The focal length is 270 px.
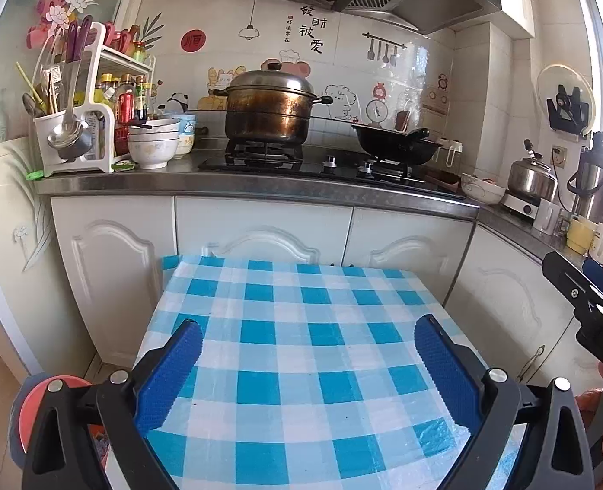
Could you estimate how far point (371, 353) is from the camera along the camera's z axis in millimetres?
401

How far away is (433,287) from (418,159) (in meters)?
0.415

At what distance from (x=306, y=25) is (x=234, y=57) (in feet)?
1.053

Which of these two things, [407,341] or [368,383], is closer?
[368,383]

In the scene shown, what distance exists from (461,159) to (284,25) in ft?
3.083

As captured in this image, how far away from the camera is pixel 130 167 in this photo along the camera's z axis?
498 mm

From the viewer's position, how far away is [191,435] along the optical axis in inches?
8.95

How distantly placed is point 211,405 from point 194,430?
43mm

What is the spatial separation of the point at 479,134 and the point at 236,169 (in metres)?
0.972

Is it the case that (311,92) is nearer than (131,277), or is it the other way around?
(131,277)

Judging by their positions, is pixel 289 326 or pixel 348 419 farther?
pixel 289 326

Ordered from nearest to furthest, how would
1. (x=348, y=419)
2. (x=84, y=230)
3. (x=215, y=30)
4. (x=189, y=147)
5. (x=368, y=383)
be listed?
(x=348, y=419), (x=368, y=383), (x=84, y=230), (x=189, y=147), (x=215, y=30)

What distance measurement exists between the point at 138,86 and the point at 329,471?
998 mm

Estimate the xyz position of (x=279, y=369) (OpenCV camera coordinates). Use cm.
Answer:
(-3.3, 17.9, 35.0)

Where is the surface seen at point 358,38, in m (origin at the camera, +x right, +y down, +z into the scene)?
(0.232, -0.870, 0.847)

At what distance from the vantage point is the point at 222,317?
429mm

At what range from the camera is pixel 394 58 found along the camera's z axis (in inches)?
35.38

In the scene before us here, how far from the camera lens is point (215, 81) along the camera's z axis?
862 millimetres

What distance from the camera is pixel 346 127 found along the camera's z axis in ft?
3.352

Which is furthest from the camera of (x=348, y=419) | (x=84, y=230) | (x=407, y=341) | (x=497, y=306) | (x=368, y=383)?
(x=497, y=306)

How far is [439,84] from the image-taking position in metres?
0.966

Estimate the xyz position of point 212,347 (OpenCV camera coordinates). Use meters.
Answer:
(-0.135, 0.155, 0.365)

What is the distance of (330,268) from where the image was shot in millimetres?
645
